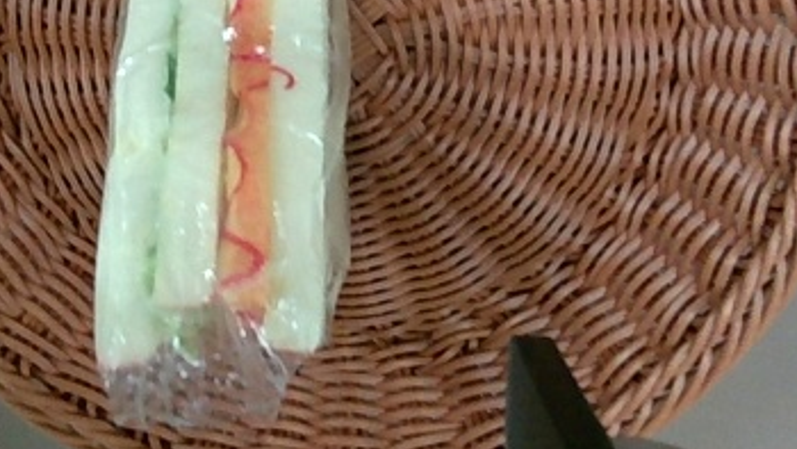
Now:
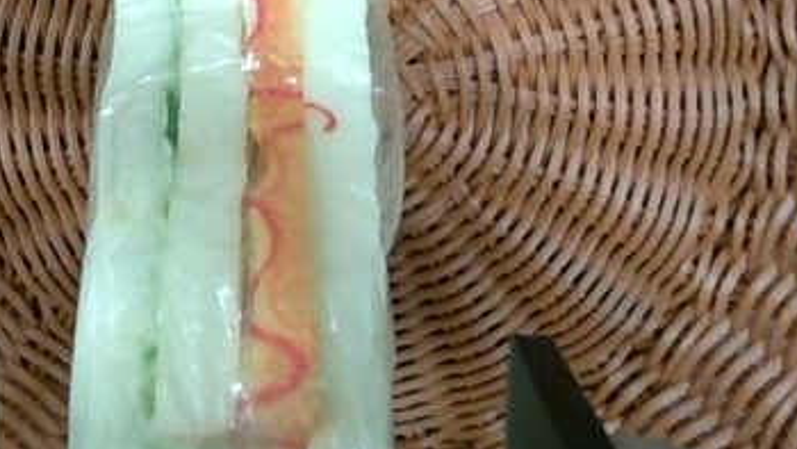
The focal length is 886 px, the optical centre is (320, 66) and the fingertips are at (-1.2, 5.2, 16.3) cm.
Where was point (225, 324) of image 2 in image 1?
[202, 230]
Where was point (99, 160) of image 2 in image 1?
[115, 109]
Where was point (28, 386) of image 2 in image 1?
[69, 280]
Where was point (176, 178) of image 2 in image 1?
[172, 124]
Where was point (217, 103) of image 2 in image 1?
[204, 66]
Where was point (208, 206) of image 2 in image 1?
[194, 145]
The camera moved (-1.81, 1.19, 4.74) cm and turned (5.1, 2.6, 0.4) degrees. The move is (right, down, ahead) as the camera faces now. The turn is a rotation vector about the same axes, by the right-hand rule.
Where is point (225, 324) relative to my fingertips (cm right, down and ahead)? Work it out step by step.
Same point in image 1: (202, 230)
Lens distortion: small
Without the rotation = (202, 230) rotated by (-5.1, -2.6, -0.4) degrees = (159, 316)
Shift in x = 159 - 225 = -66 px
Pixels from centre = 159 - 320 = -161 px
Depth = (focal length * move right - pixels from centre * move ahead) / shift = (886 * (-1.81) - (-161) * 4.74) / (-66) = (-1603.66 - (-763.14)) / (-66) = -840.52 / (-66) = 12.7 cm
Right of the camera = (x - centre x) * depth / focal length = (225 - 320) * 12.7 / 886 = -1.4 cm
Down from the camera = (y - centre y) * depth / focal length = (324 - 66) * 12.7 / 886 = 3.7 cm
Offset = (right, down, depth) - fingertips = (-1.4, 3.7, 12.7) - (-1.2, 5.2, 16.3) = (-0.2, -1.5, -3.6) cm
If I closed now, would that point be between the fingertips? no
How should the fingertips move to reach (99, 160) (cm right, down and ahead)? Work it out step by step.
Same point in image 1: (115, 109)
Lens distortion: small
Without the rotation = (115, 109) rotated by (-5.1, -2.6, -0.4) degrees = (71, 191)
Shift in y = 191 - 160 = 31 px
Pixels from centre = 191 - 66 = 125 px
Depth = (focal length * move down - pixels from centre * move ahead) / shift = (886 * 1.19 - 125 * 4.74) / 31 = (1054.34 - 592.5) / 31 = 461.84 / 31 = 14.9 cm
Right of the camera = (x - centre x) * depth / focal length = (99 - 320) * 14.9 / 886 = -3.7 cm
Down from the camera = (y - centre y) * depth / focal length = (160 - 66) * 14.9 / 886 = 1.6 cm
Offset = (right, down, depth) - fingertips = (-3.7, 1.6, 14.9) - (-1.2, 5.2, 16.3) = (-2.5, -3.6, -1.4) cm
If I closed now, would that point be between the fingertips? no
